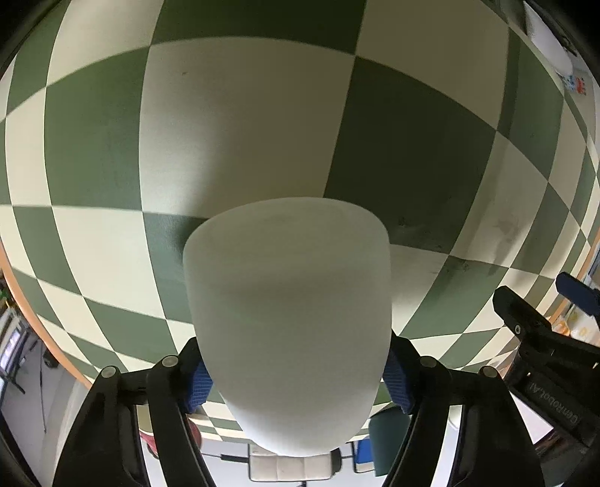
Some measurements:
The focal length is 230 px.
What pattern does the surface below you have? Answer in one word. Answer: Checked
What is the true 3D distance from the point seen at (288, 311) to the green-and-cream checked table seen at (240, 124)? I need it in centimeters. Tell me briefly. Answer: Straight line: 8.2 cm.
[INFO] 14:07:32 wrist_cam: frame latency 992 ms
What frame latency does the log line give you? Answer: 992 ms
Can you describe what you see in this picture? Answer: I see a smooth, plain white object between the black jaws of my gripper, over a green-and-cream checked surface, with another black robot gripper at the right.
